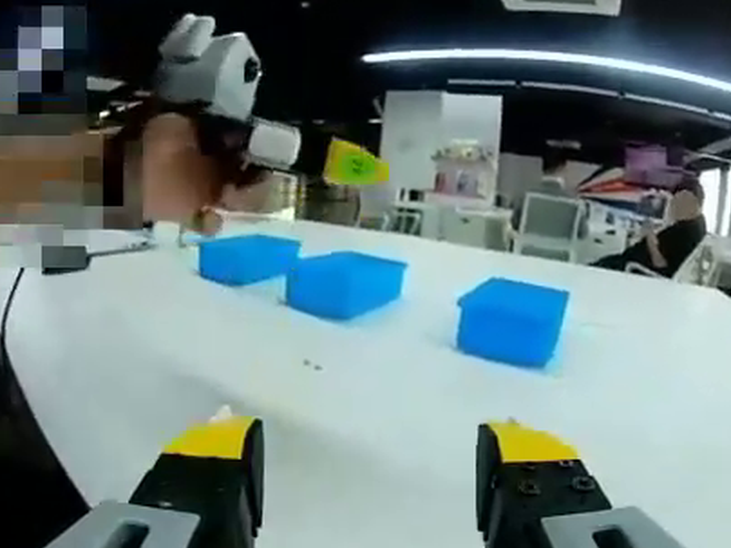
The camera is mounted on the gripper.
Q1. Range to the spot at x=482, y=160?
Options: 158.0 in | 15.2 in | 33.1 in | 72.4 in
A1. 158.0 in

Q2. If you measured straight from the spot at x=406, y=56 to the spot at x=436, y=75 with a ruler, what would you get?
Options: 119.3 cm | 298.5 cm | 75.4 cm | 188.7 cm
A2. 75.4 cm

